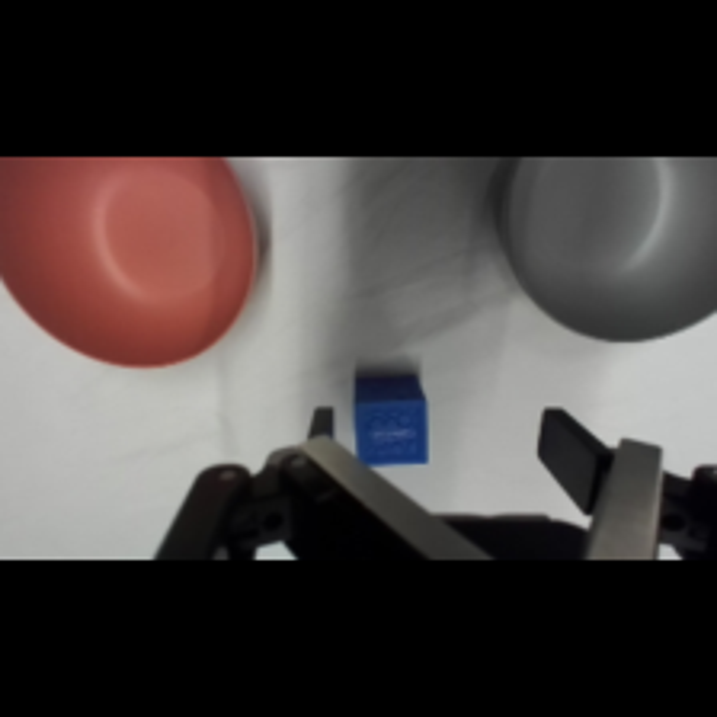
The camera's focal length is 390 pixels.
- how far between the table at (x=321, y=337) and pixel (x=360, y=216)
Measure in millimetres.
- 103 mm
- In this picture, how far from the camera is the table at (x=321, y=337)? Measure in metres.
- 0.331 m
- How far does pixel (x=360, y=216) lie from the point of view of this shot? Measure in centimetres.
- 30.1 cm
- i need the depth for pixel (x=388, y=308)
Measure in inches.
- 12.7 in
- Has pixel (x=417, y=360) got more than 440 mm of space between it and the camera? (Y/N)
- N
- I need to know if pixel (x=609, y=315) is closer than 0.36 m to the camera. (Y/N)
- Y
